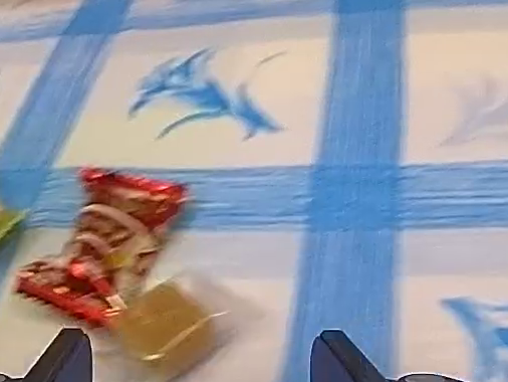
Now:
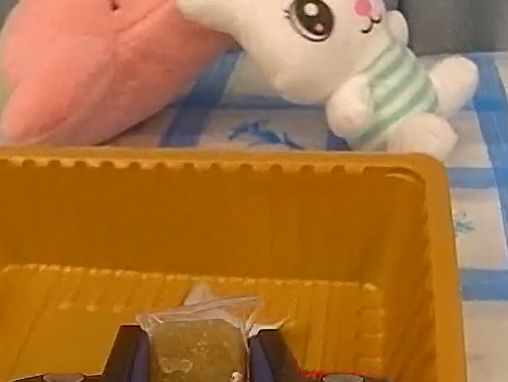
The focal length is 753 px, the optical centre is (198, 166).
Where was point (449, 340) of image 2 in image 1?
out of view
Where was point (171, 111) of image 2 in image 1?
out of view
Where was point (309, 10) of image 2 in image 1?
out of view
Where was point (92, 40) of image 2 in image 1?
out of view
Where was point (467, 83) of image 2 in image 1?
out of view
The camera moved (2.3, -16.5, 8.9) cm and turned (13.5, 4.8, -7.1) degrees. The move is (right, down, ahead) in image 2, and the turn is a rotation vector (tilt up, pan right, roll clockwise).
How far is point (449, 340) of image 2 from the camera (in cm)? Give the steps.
Same point in image 1: out of view, so can't triangulate
Depth by eye ≈ 26.1 cm
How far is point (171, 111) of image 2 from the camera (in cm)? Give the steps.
Same point in image 1: out of view, so can't triangulate
Depth by eye ≈ 59.0 cm
